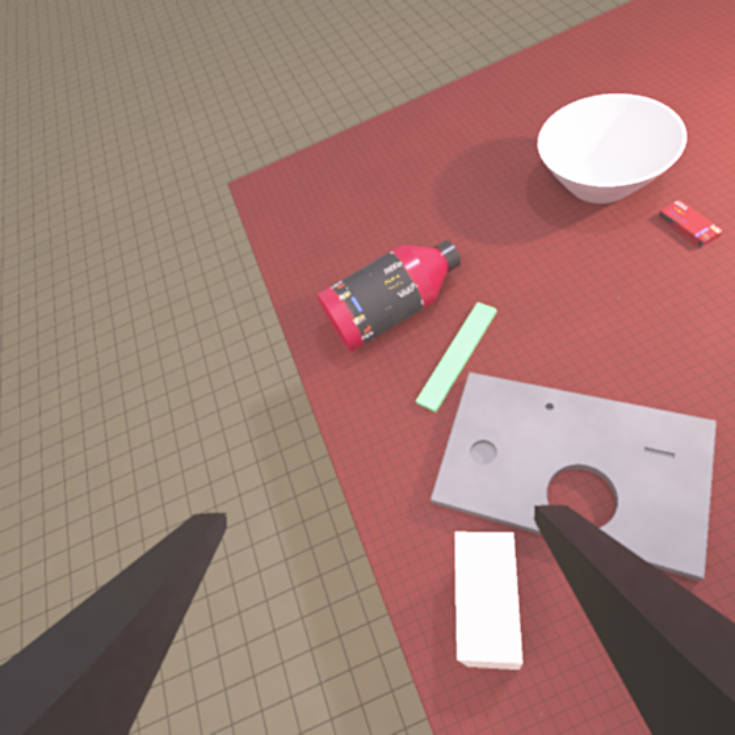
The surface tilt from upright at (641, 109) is 27°.
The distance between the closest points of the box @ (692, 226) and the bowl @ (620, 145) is 3 cm.
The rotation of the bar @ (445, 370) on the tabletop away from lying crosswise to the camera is 57°.
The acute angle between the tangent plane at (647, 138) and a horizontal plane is 57°.
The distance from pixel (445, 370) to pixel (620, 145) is 34 cm.
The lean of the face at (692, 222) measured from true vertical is 89°.
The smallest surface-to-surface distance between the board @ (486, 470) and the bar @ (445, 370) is 1 cm.
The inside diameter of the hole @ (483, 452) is 2 cm.
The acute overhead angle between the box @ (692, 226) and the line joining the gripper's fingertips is 62°.
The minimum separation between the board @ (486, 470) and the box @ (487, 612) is 3 cm.
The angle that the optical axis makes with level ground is 57°.
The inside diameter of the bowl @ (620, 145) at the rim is 14 cm.
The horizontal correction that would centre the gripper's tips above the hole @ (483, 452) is 15 cm.
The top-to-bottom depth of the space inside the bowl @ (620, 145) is 5 cm.
